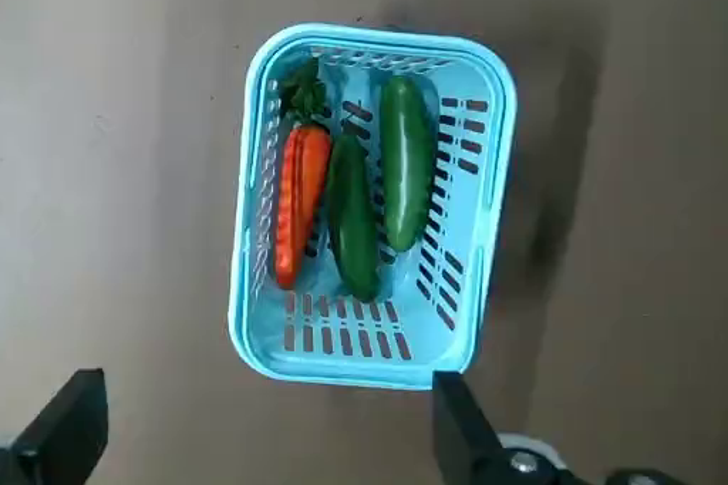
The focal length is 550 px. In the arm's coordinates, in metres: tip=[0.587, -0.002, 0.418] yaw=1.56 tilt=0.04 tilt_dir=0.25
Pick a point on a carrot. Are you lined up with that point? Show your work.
Carrot: at (306, 155)
Where the gripper would land: (291, 179)
Gap right in the picture ≈ 0.015 m
Gap up in the picture ≈ 0.022 m
Picture right, in the arm's axes = (cos(yaw), sin(yaw)) = (cos(1.56), sin(1.56)) = (0.011, 1.000)
Picture up, in the arm's axes = (-sin(yaw), cos(yaw)) = (-1.000, 0.011)
Move = gap right × picture right + gap up × picture up = 0.015 × (0.011, 1.000) + 0.022 × (-1.000, 0.011) = (-0.022, 0.015) m
Goal = tip + move = (0.587, -0.002) + (-0.022, 0.015) = (0.565, 0.013) m
Distance to move = √((-0.022)² + 0.015²) = 0.027 m
Lined up (within 0.02 m)? 0.027 ≥ 0.02, so no
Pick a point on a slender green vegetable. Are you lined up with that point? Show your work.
Slender green vegetable: at (407, 137)
Where the gripper would land: (291, 179)
Gap right in the picture ≈ 0.110 m
Gap up in the picture ≈ 0.038 m
Picture right, in the arm's axes = (cos(yaw), sin(yaw)) = (cos(1.56), sin(1.56)) = (0.011, 1.000)
Picture up, in the arm's axes = (-sin(yaw), cos(yaw)) = (-1.000, 0.011)
Move = gap right × picture right + gap up × picture up = 0.110 × (0.011, 1.000) + 0.038 × (-1.000, 0.011) = (-0.037, 0.110) m
Goal = tip + move = (0.587, -0.002) + (-0.037, 0.110) = (0.550, 0.108) m
Distance to move = √((-0.037)² + 0.110²) = 0.116 m
Lined up (within 0.02 m)? 0.116 ≥ 0.02, so no
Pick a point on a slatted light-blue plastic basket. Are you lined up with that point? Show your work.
Slatted light-blue plastic basket: at (309, 333)
Where the gripper would land: (291, 179)
Gap right in the picture ≈ 0.015 m
Gap up in the picture ≈ -0.130 m
Picture right, in the arm's axes = (cos(yaw), sin(yaw)) = (cos(1.56), sin(1.56)) = (0.011, 1.000)
Picture up, in the arm's axes = (-sin(yaw), cos(yaw)) = (-1.000, 0.011)
Move = gap right × picture right + gap up × picture up = 0.015 × (0.011, 1.000) + (-0.130) × (-1.000, 0.011) = (0.130, 0.014) m
Goal = tip + move = (0.587, -0.002) + (0.130, 0.014) = (0.717, 0.012) m
Distance to move = √(0.130² + 0.014²) = 0.131 m
Lined up (within 0.02 m)? 0.131 ≥ 0.02, so no
